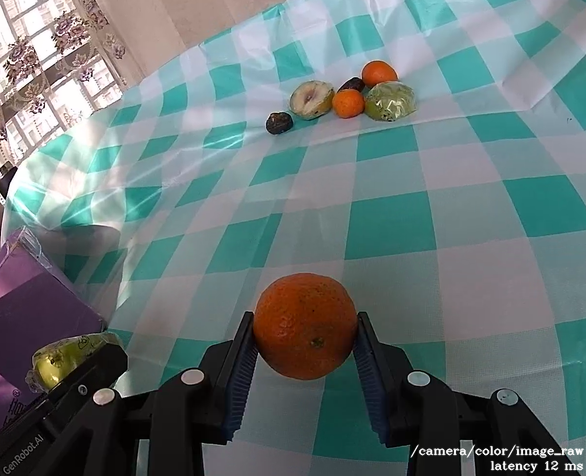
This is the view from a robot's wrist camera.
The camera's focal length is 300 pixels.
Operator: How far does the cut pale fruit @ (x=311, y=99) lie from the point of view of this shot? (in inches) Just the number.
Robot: 14.4
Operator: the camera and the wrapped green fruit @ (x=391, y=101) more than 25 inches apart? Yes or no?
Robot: no
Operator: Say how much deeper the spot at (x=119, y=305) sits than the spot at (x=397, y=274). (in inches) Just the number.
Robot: 3.8
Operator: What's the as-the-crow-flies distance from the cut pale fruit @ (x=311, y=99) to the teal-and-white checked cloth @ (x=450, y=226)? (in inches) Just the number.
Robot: 10.8
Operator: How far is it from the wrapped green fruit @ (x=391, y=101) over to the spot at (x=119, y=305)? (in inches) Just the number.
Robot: 13.7
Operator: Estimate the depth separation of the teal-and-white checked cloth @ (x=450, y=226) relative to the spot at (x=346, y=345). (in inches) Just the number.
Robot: 2.5
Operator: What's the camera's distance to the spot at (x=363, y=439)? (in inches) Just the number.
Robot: 4.2
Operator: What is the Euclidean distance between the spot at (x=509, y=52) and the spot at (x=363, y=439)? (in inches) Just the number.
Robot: 15.8
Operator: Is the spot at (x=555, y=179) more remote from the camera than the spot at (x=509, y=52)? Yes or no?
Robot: no
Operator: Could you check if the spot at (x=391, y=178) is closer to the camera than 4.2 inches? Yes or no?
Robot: no
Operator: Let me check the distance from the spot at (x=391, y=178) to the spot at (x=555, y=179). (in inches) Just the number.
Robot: 5.2
